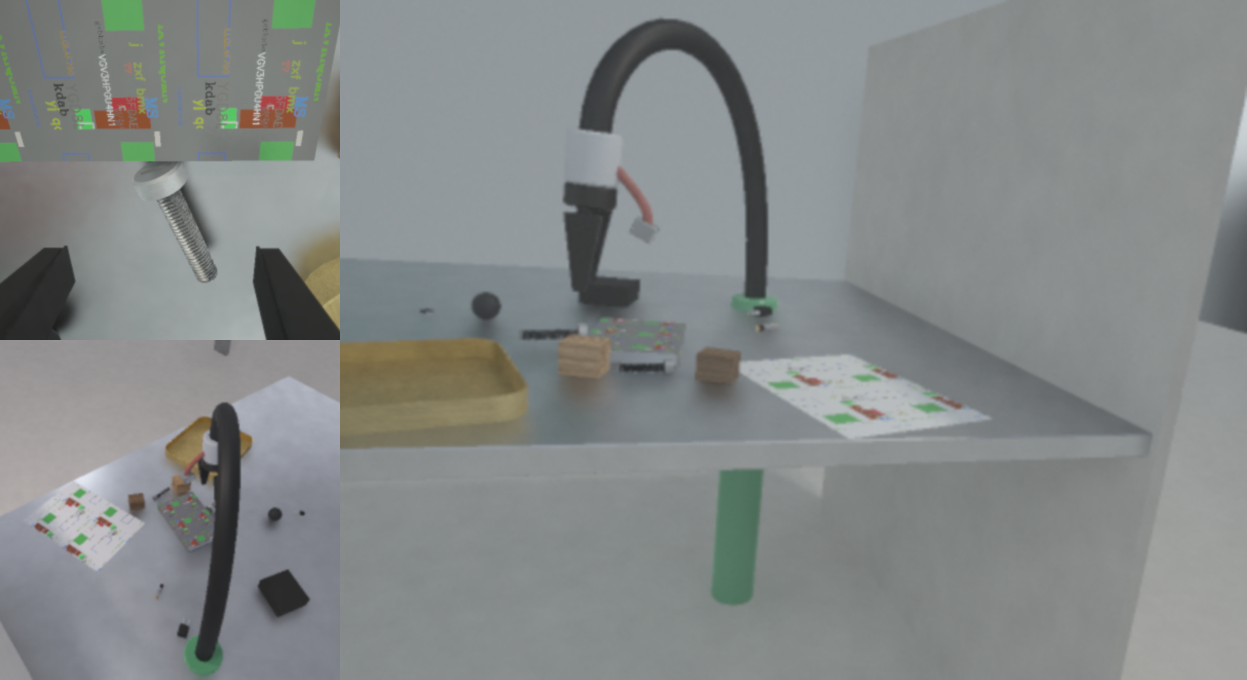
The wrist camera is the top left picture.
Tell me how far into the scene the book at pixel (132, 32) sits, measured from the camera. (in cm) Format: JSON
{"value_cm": 12.6}
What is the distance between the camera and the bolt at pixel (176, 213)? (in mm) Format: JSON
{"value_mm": 164}
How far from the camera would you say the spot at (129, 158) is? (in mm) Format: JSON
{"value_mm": 155}
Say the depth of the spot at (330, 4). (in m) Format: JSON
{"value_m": 0.111}
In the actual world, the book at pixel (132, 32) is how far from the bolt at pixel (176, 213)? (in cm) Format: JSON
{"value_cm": 9.8}
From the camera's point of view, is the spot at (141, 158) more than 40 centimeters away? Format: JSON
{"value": false}
